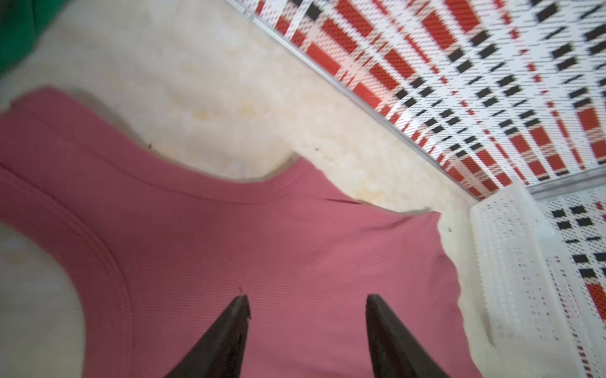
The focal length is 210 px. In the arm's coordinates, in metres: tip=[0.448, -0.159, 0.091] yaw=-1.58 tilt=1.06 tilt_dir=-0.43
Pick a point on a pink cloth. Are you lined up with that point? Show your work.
Pink cloth: at (165, 239)
Going straight down, the gripper lands at: (232, 306)
Offset right in the picture ~ -0.054 m
Offset up in the picture ~ 0.041 m
Picture right, in the arm's axes = (cos(yaw), sin(yaw)) = (cos(-1.58), sin(-1.58)) = (-0.009, -1.000)
Picture up, in the arm's axes = (-sin(yaw), cos(yaw)) = (1.000, -0.009)
Move = offset right * picture right + offset up * picture up = -0.054 * (-0.009, -1.000) + 0.041 * (1.000, -0.009) = (0.041, 0.054) m
New position = tip + move = (0.448, -0.159) + (0.041, 0.054) = (0.489, -0.105) m
Distance to move = sqrt(0.041**2 + 0.054**2) = 0.068 m
Lined up (within 0.02 m)? 0.068 >= 0.02, so no
